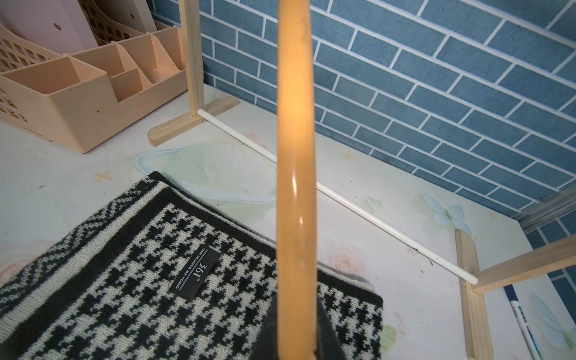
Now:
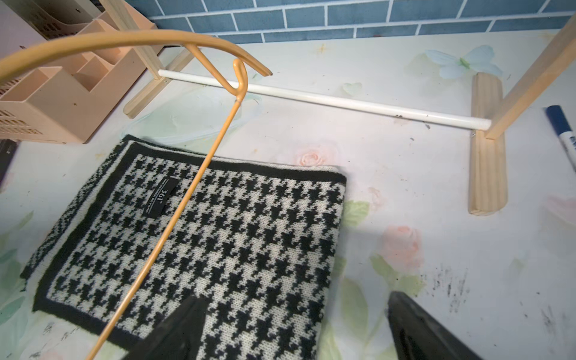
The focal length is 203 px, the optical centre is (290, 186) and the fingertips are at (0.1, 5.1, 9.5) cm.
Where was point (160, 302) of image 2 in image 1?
out of view
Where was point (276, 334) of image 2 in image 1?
out of view
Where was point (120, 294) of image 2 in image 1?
out of view
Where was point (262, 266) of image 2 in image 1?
out of view
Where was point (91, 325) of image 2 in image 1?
out of view
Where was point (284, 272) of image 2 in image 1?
out of view
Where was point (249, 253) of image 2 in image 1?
out of view
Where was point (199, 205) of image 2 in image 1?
[242, 295]
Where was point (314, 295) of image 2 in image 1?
out of view
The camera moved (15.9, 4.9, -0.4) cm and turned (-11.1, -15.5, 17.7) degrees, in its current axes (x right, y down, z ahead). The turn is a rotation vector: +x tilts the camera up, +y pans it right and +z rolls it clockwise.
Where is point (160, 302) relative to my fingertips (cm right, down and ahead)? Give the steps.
Match in image 1: out of view, so can't triangulate
Depth ≈ 21.3 cm
Right of the camera ≈ -13.8 cm
Down from the camera ≈ 11.3 cm
Offset = (right, down, depth) − fingertips = (-13.8, 11.3, 21.3) − (0.1, 5.1, 9.5) = (-13.9, 6.2, 11.8) cm
Between the fingers? no
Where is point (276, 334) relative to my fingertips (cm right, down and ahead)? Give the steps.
Match in image 1: out of view, so can't triangulate
Depth ≈ 18.1 cm
Right of the camera ≈ -1.3 cm
Down from the camera ≈ 12.3 cm
Offset = (right, down, depth) − fingertips = (-1.3, 12.3, 18.1) − (0.1, 5.1, 9.5) = (-1.4, 7.2, 8.6) cm
Between the fingers? no
